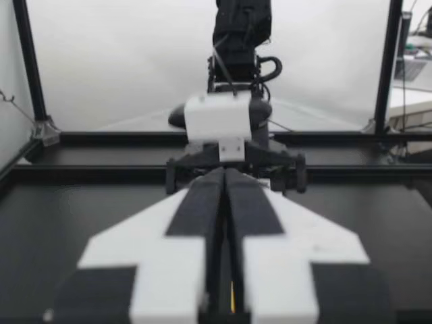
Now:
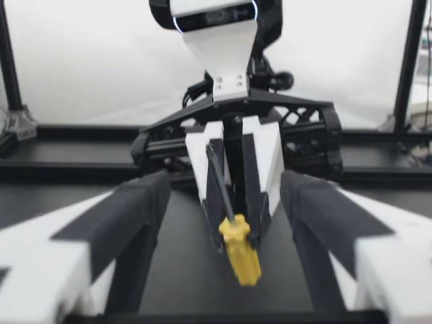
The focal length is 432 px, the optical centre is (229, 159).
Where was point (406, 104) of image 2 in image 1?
[384, 109]
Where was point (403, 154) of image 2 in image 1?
[383, 153]
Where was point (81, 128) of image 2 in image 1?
[98, 135]
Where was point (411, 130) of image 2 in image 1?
[390, 132]
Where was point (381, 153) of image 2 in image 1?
[363, 152]
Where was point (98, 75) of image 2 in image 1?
[113, 87]
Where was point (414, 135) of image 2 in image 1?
[392, 136]
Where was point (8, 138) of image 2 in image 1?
[36, 145]
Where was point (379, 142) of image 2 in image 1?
[362, 143]
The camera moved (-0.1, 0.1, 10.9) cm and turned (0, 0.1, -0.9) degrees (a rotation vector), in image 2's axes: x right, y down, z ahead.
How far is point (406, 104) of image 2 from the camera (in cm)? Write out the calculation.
In image 1: (384, 109)
Lens distortion: small
Without the rotation = (384, 109) rotated by (0, -0.1, 0.9) degrees = (384, 111)
Shift in x = 384 - 406 = -22 px
Pixels from centre = 384 - 229 = 155 px
Depth = (focal length * move right - pixels from centre * move ahead) / shift = (432 * (-0.1) - 155 * 10.9) / (-22) = (-43.2 - 1689.5) / (-22) = -1732.7 / (-22) = 78.8 cm
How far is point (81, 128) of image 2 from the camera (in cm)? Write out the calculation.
In image 1: (98, 135)
Lens distortion: small
Without the rotation = (98, 135) rotated by (0, -0.1, 0.9) degrees = (98, 133)
Shift in x = 98 - 81 = 17 px
Pixels from centre = 98 - 229 = -131 px
Depth = (focal length * move right - pixels from centre * move ahead) / shift = (432 * (-0.1) - (-131) * 10.9) / 17 = (-43.2 - (-1427.9)) / 17 = 1384.7 / 17 = 81.5 cm
